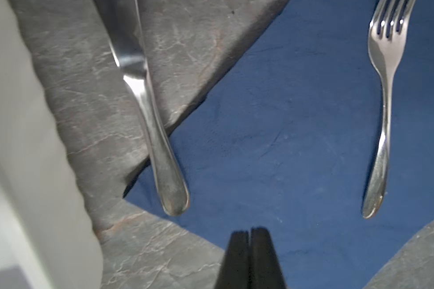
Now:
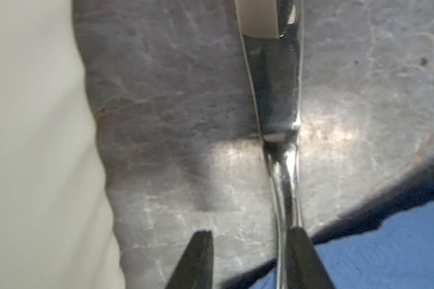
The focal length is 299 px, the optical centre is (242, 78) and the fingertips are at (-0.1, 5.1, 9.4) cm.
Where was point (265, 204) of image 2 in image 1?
[132, 104]
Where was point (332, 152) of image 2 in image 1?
[161, 55]
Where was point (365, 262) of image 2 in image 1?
[214, 134]
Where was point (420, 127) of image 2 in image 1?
[211, 27]
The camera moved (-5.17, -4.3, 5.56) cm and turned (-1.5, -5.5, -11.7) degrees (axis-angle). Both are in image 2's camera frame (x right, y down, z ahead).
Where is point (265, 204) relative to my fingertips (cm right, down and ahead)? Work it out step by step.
Match in image 1: (132, 104)
Lens distortion: small
Without the rotation = (132, 104) rotated by (1.5, 5.5, 11.7) degrees = (161, 76)
Shift in y = 76 − 204 = -128 px
Pixels from centre = 76 − 78 = -2 px
Depth = (focal length × move down − pixels from centre × move ahead) ÷ shift = (299 × (-4.3) − (-2) × 5.56) ÷ (-128) = (-1285.7 − (-11.12)) ÷ (-128) = -1274.58 ÷ (-128) = 10.0 cm
Right of the camera ≈ 0.8 cm
Down from the camera ≈ 4.0 cm
From the fingertips = (right, down, depth) − fingertips = (0.8, 4.0, 10.0) − (-0.1, 5.1, 9.4) = (0.9, -1.1, 0.6) cm
Between the fingers? maybe
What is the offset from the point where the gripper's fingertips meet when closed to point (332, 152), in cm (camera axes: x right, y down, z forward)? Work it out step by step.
Match in image 1: (161, 55)
Lens distortion: small
Without the rotation = (161, 55) rotated by (1.5, 5.5, 11.7) degrees = (198, 35)
Shift in x = 198 − 332 = -134 px
Pixels from centre = 198 − 242 = -44 px
Depth = (focal length × move right − pixels from centre × move ahead) ÷ shift = (299 × (-5.17) − (-44) × 5.56) ÷ (-134) = (-1545.83 − (-244.64)) ÷ (-134) = -1301.19 ÷ (-134) = 9.7 cm
Right of the camera = (x − centre x) × depth ÷ focal length = (332 − 242) × 9.7 ÷ 299 = 2.9 cm
Down from the camera = (y − centre y) × depth ÷ focal length = (152 − 78) × 9.7 ÷ 299 = 2.4 cm
From the fingertips = (right, down, depth) − fingertips = (2.9, 2.4, 9.7) − (-0.1, 5.1, 9.4) = (3.0, -2.7, 0.3) cm
Between the fingers? no
